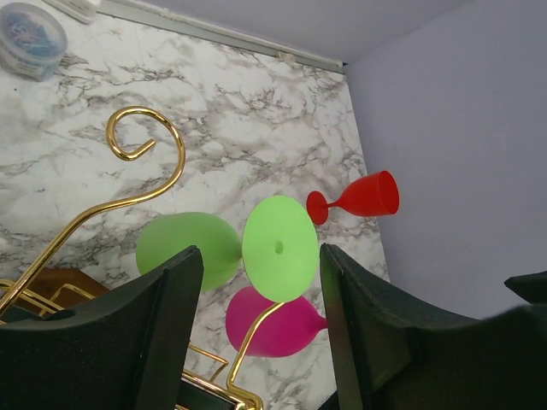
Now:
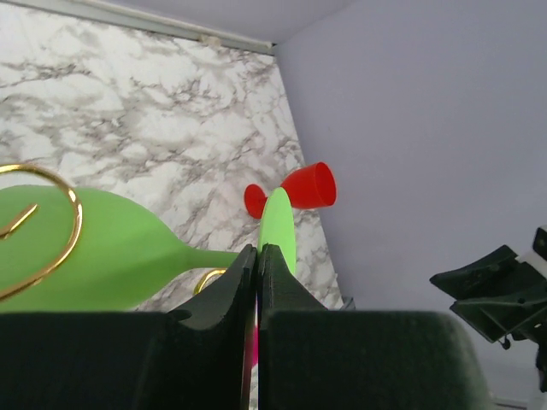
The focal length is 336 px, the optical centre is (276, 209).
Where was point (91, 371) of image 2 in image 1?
on the gripper
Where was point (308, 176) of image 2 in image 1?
[372, 183]
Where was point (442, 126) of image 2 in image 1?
[518, 144]
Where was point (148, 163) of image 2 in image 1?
[223, 159]
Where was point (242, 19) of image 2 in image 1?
[316, 38]
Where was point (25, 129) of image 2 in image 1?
[130, 119]
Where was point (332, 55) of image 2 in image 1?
[402, 73]
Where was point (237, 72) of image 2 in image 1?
[308, 86]
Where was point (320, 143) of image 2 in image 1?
[384, 159]
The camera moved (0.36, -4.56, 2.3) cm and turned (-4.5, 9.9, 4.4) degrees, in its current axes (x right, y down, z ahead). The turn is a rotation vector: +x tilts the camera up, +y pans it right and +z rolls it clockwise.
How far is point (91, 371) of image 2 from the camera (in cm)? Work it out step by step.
Same point in image 1: it moves with the camera, so can't triangulate
Depth ≈ 3.0 cm
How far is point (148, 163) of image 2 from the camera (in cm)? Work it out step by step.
Same point in image 1: (223, 159)
Lens distortion: small
Corrected for the turn = (223, 159) rotated by (4.5, -9.9, -4.4) degrees = (155, 136)
Disparity in y = 136 - 163 = -27 px
Pixels from centre = 136 - 209 = -73 px
Depth = (focal length · move down - pixels from centre · move ahead) / disparity = (336 · (-4.56) - (-73) · 2.3) / (-27) = (-1532.16 - (-167.9)) / (-27) = -1364.26 / (-27) = 50.5 cm
